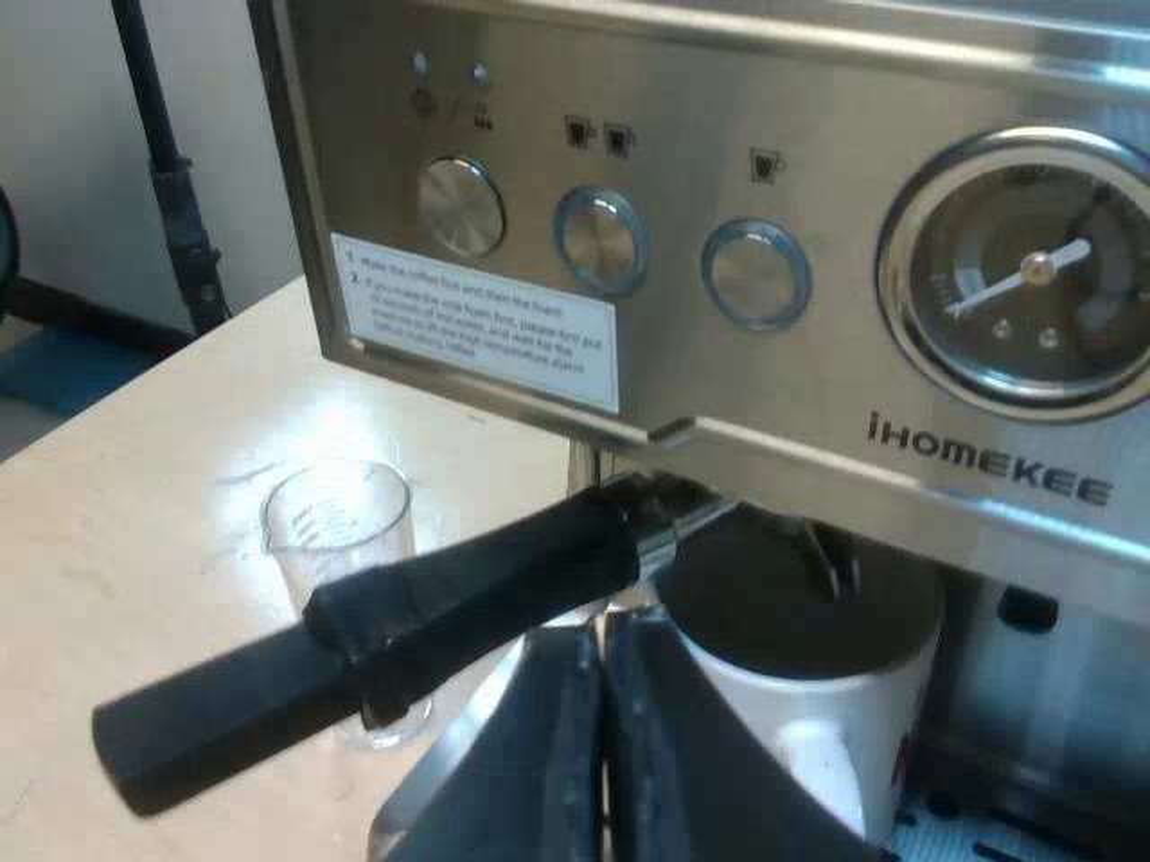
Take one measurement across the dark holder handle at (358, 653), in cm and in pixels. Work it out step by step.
Real size: about 12.0 cm
Edges: (99, 757), (645, 539)
Size in the image = sqrt((645 - 99)^2 + (757 - 539)^2) = 588 px
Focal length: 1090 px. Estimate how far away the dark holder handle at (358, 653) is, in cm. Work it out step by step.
Depth = focal length * real size / size in the image = 1090 * 12.0 / 588 = 22.2 cm
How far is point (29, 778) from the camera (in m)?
0.44
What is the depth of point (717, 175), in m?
0.18
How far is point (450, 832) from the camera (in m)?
0.07
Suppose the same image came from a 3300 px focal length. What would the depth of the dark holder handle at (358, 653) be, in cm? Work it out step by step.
Depth = focal length * real size / size in the image = 3300 * 12.0 / 588 = 67.3 cm
